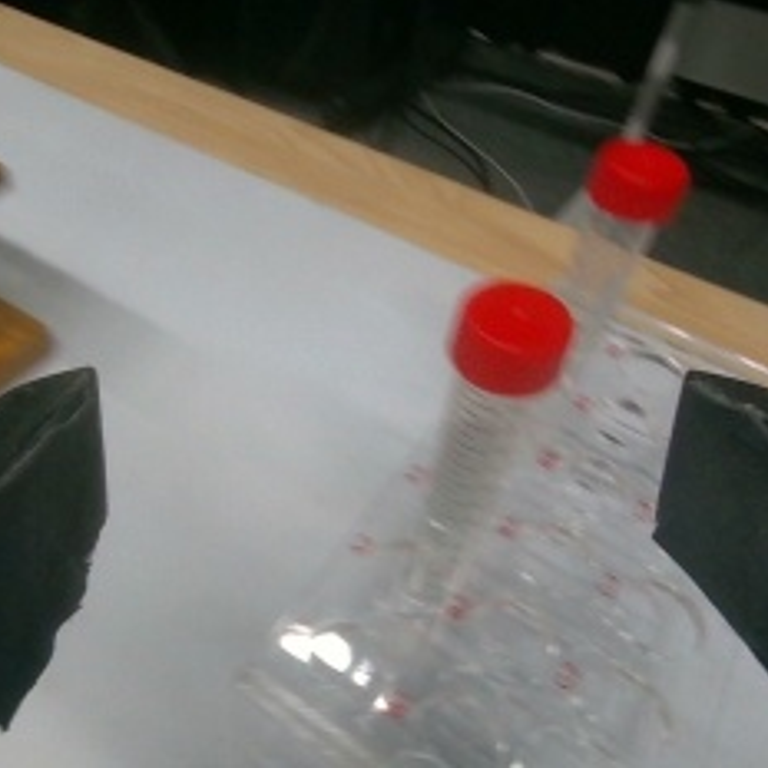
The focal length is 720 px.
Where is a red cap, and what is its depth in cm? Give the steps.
Pixel: (514, 319)
Edge pixels: (497, 393), (526, 285)
Span in pixels = √((526 - 497)² + (393 - 285)²) = 112 px
Real span ≈ 2.1 cm
Distance = focal length · real span / span in pixels = 720 · 2.1 / 112 = 13.5 cm
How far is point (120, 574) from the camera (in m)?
0.23
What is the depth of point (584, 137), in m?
1.74
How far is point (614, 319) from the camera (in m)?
0.20
